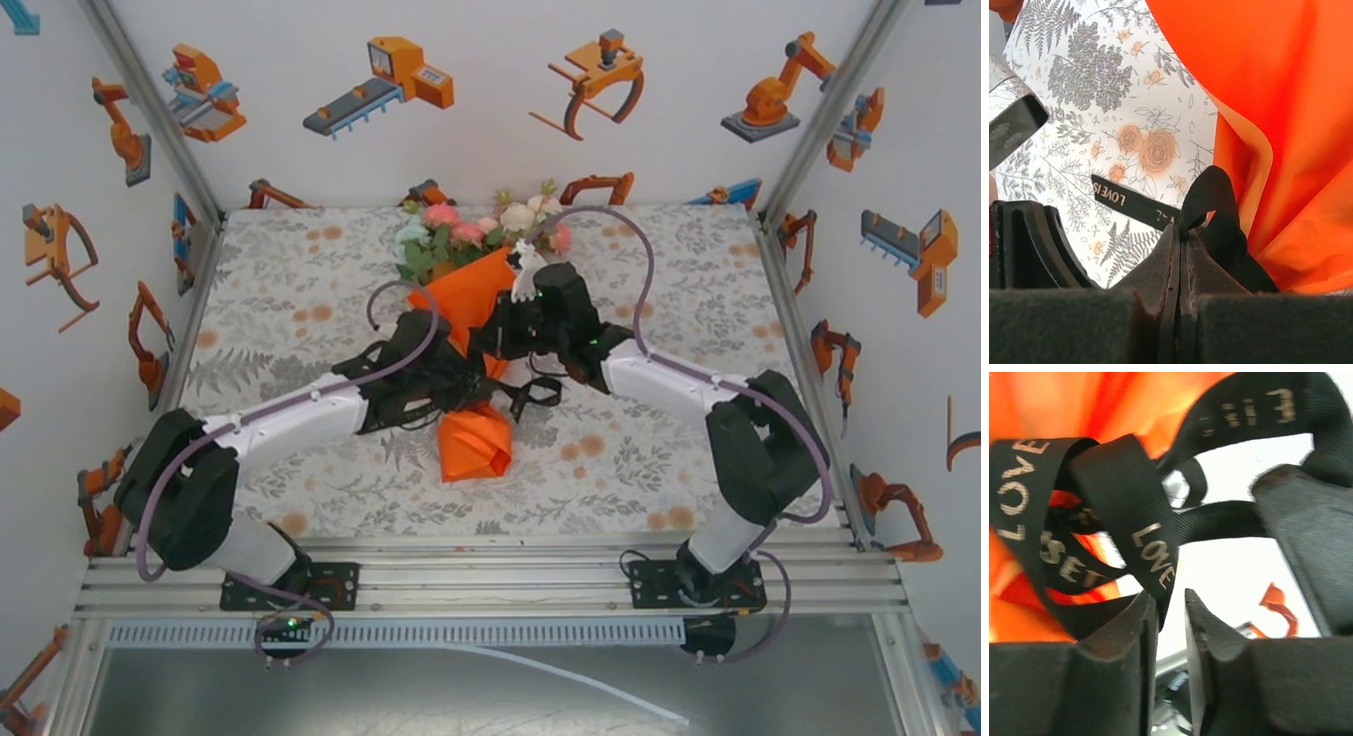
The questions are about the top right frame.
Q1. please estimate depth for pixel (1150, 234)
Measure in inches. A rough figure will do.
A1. 13

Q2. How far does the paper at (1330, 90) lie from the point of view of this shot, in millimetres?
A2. 204

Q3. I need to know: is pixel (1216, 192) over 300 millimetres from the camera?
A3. No.

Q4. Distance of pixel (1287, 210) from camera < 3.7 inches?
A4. No.

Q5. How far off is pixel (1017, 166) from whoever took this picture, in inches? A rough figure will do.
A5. 20

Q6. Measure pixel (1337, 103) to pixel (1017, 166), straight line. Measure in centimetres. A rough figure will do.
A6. 42

